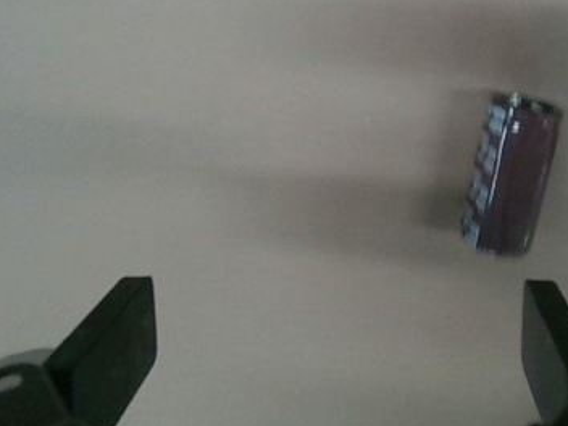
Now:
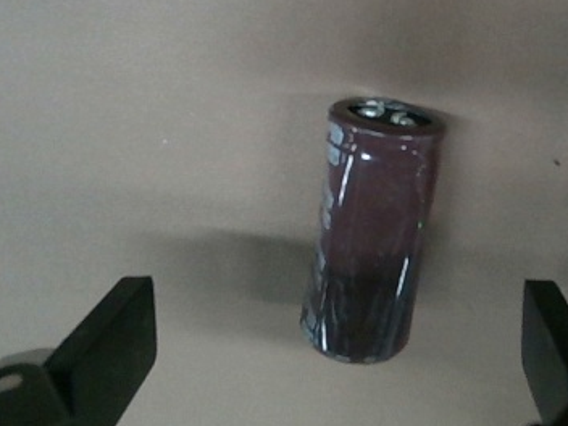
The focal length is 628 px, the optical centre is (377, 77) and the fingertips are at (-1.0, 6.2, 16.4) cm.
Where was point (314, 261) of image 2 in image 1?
[472, 198]
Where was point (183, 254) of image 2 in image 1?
[374, 196]
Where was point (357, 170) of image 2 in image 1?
[512, 139]
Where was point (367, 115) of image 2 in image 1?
[514, 103]
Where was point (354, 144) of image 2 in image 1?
[510, 122]
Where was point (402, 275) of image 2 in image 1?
[534, 204]
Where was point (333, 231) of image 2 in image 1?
[496, 177]
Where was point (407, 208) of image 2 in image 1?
[540, 163]
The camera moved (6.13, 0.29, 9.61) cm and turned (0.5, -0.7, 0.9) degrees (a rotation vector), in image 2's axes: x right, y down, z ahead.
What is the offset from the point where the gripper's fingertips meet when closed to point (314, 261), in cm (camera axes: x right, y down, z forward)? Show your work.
Match in image 1: (472, 198)
Lens distortion: small
With the camera's turn undone = (472, 198) rotated by (-0.5, 0.7, -0.9) degrees = (482, 202)
Disparity in x = 482 - 314 = 168 px
Pixels from centre = 482 - 377 = 105 px
Depth = (focal length · move right - pixels from centre · move ahead) / disparity = (628 · 6.13 - 105 · 9.61) / 168 = (3849.64 - 1009.05) / 168 = 2840.59 / 168 = 16.9 cm
Right of the camera = (x - centre x) · depth / focal length = (314 - 377) · 16.9 / 628 = -1.7 cm
Down from the camera = (y - centre y) · depth / focal length = (261 - 77) · 16.9 / 628 = 5.0 cm
Offset = (right, down, depth) - fingertips = (-1.7, 5.0, 16.9) - (-1.0, 6.2, 16.4) = (-0.7, -1.2, 0.5) cm
Between the fingers? maybe
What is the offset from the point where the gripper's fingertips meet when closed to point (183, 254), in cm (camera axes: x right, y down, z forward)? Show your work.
Match in image 1: (374, 196)
Lens distortion: small
With the camera's turn undone = (374, 196) rotated by (-0.5, 0.7, -0.9) degrees = (384, 202)
Disparity in x = 384 - 183 = 201 px
Pixels from centre = 384 - 377 = 7 px
Depth = (focal length · move right - pixels from centre · move ahead) / disparity = (628 · 6.13 - 7 · 9.61) / 201 = (3849.64 - 67.27) / 201 = 3782.37 / 201 = 18.8 cm
Right of the camera = (x - centre x) · depth / focal length = (183 - 377) · 18.8 / 628 = -5.8 cm
Down from the camera = (y - centre y) · depth / focal length = (254 - 77) · 18.8 / 628 = 5.3 cm
Offset = (right, down, depth) - fingertips = (-5.8, 5.3, 18.8) - (-1.0, 6.2, 16.4) = (-4.8, -0.9, 2.4) cm
Between the fingers? no
